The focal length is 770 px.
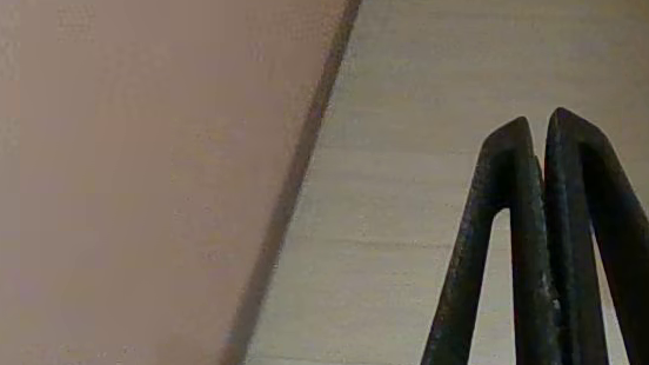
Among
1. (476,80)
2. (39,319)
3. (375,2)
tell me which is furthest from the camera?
(375,2)

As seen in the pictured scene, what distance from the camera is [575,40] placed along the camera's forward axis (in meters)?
1.34

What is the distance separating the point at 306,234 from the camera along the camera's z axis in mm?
1155

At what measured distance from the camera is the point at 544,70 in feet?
4.28

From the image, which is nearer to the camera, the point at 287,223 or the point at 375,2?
the point at 287,223

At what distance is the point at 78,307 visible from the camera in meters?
0.71

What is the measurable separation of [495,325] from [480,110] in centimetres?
43.6

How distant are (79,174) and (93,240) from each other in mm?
64

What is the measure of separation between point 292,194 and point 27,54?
59.4cm

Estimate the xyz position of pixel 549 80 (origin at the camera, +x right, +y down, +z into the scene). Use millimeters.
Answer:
(393, -177, 1287)

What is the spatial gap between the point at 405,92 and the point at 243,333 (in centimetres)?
51.5

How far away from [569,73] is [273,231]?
0.58 metres

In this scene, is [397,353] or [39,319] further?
[397,353]

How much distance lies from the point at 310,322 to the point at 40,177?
19.16 inches

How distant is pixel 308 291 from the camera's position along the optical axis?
108.6cm

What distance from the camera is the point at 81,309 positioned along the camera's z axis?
714 millimetres

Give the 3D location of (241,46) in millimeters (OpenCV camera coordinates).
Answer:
(-99, -173, 1011)

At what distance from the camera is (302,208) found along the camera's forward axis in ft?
3.91

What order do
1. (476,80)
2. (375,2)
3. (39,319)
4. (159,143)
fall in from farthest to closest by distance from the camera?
(375,2)
(476,80)
(159,143)
(39,319)

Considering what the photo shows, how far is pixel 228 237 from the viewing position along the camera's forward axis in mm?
998

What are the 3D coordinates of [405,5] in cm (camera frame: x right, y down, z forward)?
(16.2, -34.6, 149.7)

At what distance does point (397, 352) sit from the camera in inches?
39.08

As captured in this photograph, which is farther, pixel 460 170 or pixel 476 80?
pixel 476 80
